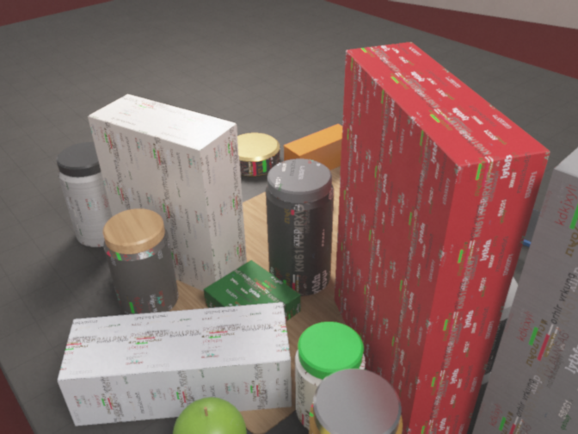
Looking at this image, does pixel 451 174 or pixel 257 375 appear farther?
pixel 257 375

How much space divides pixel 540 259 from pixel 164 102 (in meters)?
0.871

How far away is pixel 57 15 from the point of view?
1.571 metres

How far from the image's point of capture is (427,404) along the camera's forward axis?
48.5cm

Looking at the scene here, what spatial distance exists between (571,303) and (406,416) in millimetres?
187

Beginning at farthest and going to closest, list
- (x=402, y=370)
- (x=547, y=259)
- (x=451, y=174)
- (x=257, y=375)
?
(x=257, y=375) > (x=402, y=370) > (x=547, y=259) > (x=451, y=174)

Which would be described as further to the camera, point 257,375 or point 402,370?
point 257,375

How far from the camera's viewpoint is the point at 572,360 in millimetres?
400

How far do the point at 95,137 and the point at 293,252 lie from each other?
25.5 cm

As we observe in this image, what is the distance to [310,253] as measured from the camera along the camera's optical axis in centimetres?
63.5

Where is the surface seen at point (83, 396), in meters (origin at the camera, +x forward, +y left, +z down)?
(0.518, 0.187, 0.163)

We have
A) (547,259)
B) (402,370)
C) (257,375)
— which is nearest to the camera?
(547,259)

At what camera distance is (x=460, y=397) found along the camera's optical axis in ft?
1.615

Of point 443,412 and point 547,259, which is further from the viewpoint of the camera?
point 443,412

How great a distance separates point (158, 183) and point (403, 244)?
0.296 metres

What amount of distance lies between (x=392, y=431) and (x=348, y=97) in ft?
0.905

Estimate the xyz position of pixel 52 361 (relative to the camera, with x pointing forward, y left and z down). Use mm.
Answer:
(607, 253, 154)

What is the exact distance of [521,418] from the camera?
45.9 centimetres

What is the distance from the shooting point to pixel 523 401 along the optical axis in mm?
450

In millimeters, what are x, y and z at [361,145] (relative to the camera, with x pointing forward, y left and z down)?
(496, -62, -62)

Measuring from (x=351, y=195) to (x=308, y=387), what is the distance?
0.179 meters

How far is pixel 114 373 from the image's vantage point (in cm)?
50.6

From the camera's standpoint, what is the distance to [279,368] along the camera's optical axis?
0.522 m
